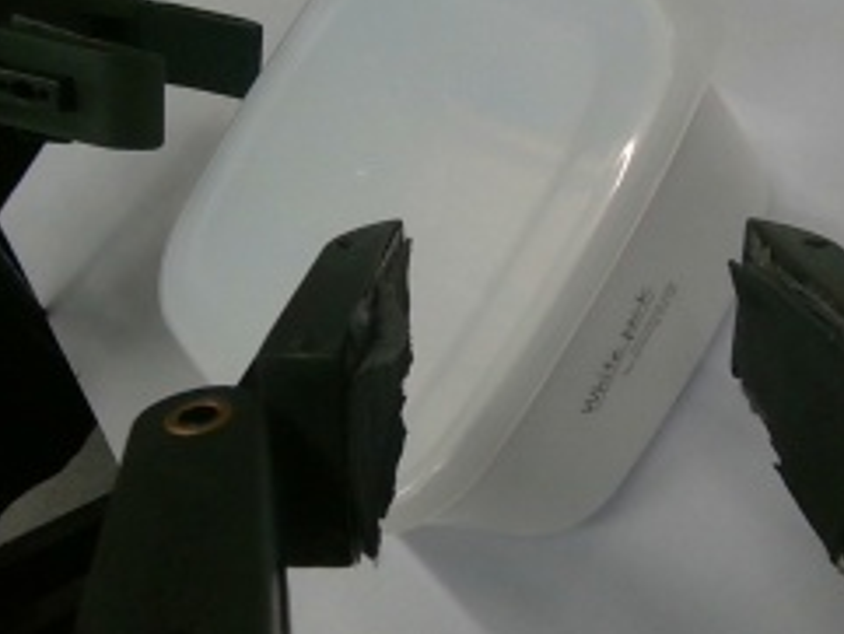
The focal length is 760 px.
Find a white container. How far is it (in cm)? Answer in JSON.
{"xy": [481, 103], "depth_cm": 14.7}
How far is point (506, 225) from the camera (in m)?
0.131
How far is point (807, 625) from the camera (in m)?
0.140
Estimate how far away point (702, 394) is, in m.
0.169
